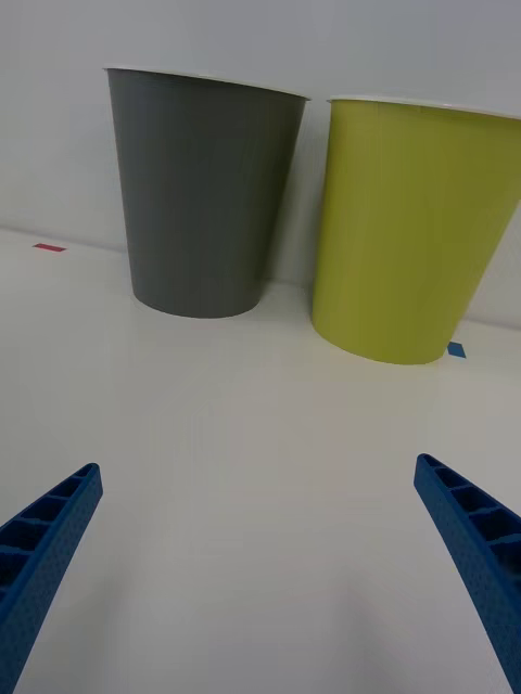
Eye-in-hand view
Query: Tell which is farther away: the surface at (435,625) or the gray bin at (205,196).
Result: gray bin at (205,196)
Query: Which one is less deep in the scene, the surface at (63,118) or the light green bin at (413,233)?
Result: light green bin at (413,233)
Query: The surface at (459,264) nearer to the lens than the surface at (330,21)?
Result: Yes
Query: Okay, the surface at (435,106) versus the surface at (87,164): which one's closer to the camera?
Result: surface at (435,106)
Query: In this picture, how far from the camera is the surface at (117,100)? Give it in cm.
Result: 38.3
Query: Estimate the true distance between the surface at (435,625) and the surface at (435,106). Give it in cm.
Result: 33.2
